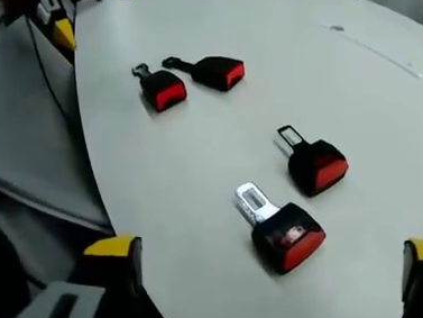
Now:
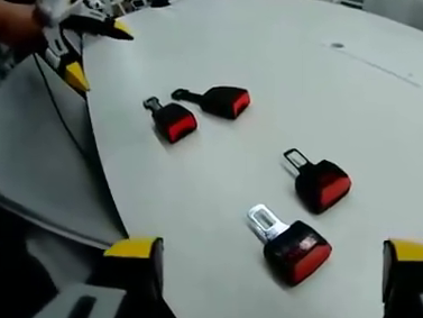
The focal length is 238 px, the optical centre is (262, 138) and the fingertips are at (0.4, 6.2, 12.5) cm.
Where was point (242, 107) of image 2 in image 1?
[236, 79]
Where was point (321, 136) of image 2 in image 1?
[317, 115]
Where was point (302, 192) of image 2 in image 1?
[295, 172]
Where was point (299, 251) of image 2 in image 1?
[291, 236]
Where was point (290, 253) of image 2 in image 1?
[282, 238]
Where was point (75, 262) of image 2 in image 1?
[47, 237]
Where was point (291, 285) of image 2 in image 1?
[280, 273]
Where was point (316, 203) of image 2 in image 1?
[310, 186]
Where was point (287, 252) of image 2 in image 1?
[279, 236]
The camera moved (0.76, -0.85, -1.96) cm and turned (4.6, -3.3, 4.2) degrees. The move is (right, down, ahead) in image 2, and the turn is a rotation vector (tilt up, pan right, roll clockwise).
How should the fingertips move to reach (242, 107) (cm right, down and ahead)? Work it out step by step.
In image 1: (236, 79)
Lens distortion: small
Corrected for the turn = (236, 79) rotated by (-4.6, 3.3, -4.2) degrees = (247, 101)
Shift in y = 101 − 107 = -6 px, too small to triangulate
Estimated depth ≈ 36.8 cm
Right of the camera = (x − centre x) × depth ÷ focal length = (242 − 262) × 36.8 ÷ 238 = -3.1 cm
Down from the camera = (y − centre y) × depth ÷ focal length = (107 − 138) × 36.8 ÷ 238 = -4.8 cm
Offset = (right, down, depth) − fingertips = (-3.1, -4.8, 36.8) − (0.4, 6.2, 12.5) = (-3.5, -11.0, 24.3) cm
Is that point where the fingertips would close? no
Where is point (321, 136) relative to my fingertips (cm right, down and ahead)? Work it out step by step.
In image 1: (317, 115)
Lens distortion: small
Corrected for the turn = (317, 115) rotated by (-4.6, 3.3, -4.2) degrees = (330, 129)
Shift in x = 330 − 321 = 9 px, too small to triangulate
Estimated depth ≈ 33.1 cm
Right of the camera ≈ 8.4 cm
Down from the camera ≈ -0.2 cm
Offset = (right, down, depth) − fingertips = (8.4, -0.2, 33.1) − (0.4, 6.2, 12.5) = (8.0, -6.4, 20.6) cm
Is that point where the fingertips would close? no
